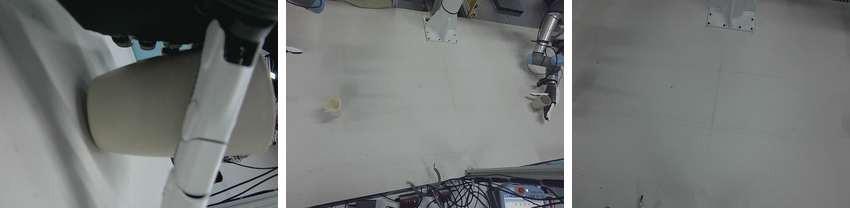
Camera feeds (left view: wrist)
What's the distance from my viewpoint to the cup at (136,114) in cm? Answer in a sentence.
The image puts the cup at (136,114) at a depth of 12.1 cm.

Say which is more distant from the camera: pixel (148,135) or pixel (204,18). Answer in a sentence.
Of pixel (148,135) and pixel (204,18), the camera is farther from pixel (148,135).

Going by depth from the camera, is pixel (4,77) the nearer one relative to pixel (55,128)? Write 1 for yes and 0 for no.
1

